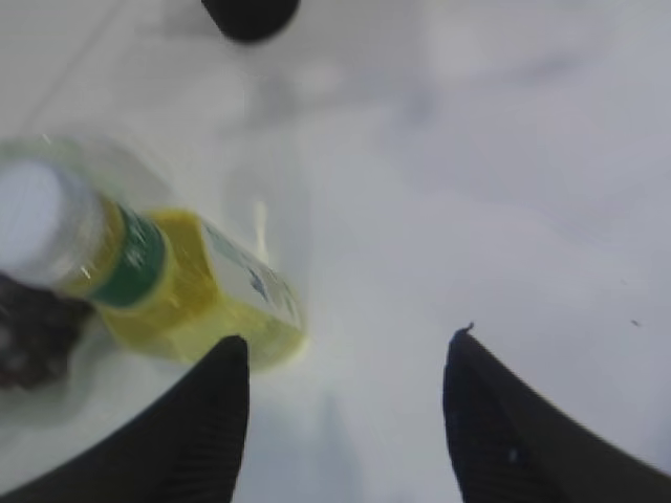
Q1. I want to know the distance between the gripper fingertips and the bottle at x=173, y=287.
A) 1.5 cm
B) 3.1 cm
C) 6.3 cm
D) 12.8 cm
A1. D) 12.8 cm

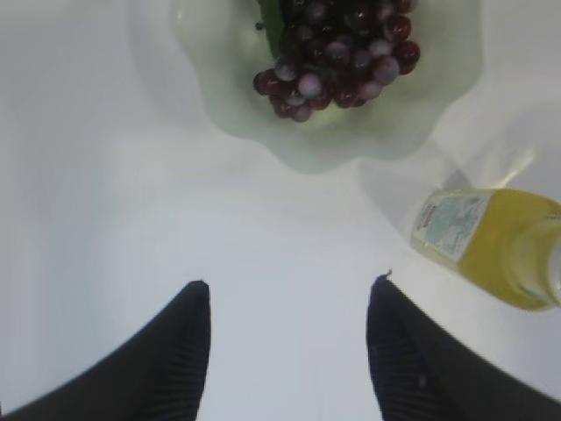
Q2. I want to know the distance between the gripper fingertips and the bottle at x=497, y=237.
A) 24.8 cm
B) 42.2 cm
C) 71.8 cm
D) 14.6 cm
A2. D) 14.6 cm

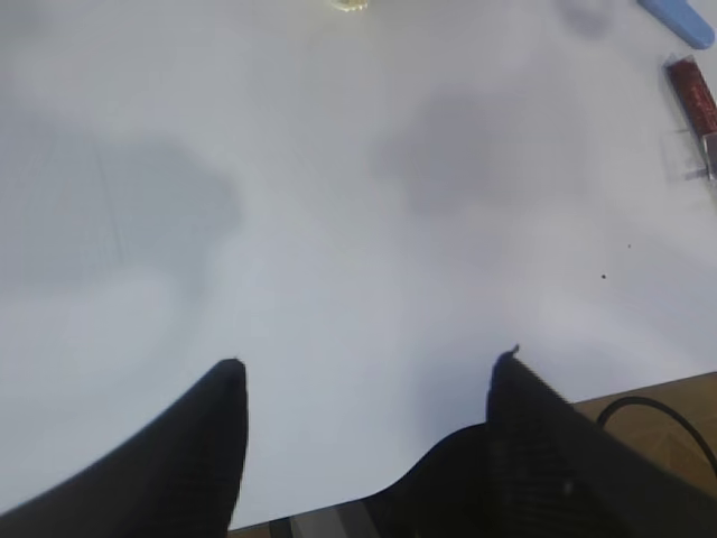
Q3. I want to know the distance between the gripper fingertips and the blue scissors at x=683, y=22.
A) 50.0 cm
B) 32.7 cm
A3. B) 32.7 cm

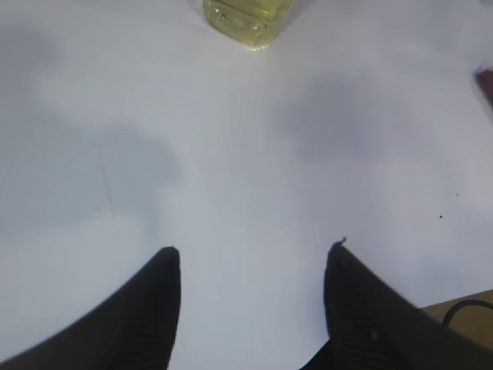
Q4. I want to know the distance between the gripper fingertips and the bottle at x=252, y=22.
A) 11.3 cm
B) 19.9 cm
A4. B) 19.9 cm

